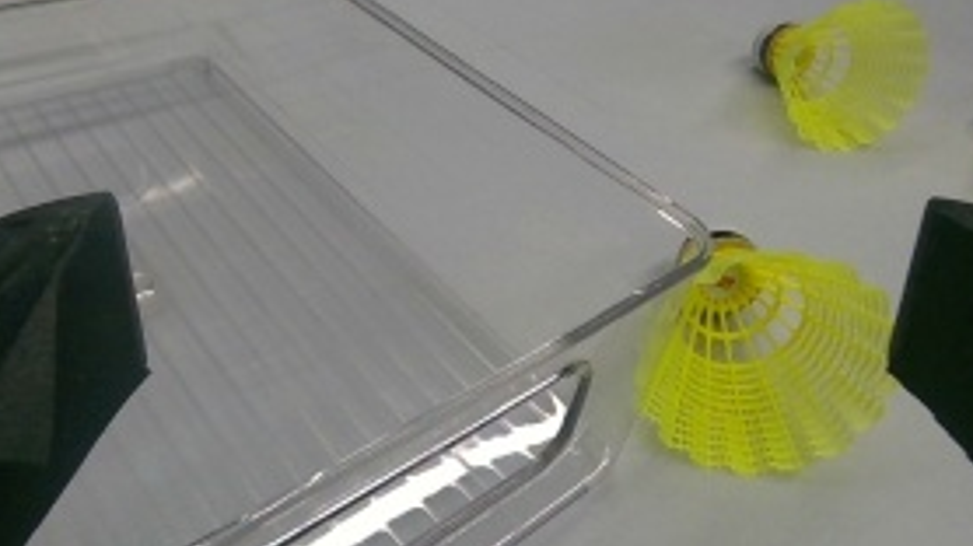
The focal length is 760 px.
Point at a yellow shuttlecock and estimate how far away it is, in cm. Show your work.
Pixel: (841, 61)
Opposite edges: (829, 12), (872, 142)
Span in pixels = sqrt((872 - 829)^2 + (142 - 12)^2) = 137 px
True span: about 6.0 cm
Depth = focal length * true span / span in pixels = 760 * 6.0 / 137 = 33.3 cm
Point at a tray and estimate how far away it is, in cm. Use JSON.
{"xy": [404, 260], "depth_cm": 25.0}
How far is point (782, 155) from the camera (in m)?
0.33
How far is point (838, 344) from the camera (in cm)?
20.8
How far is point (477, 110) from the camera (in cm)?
19.0
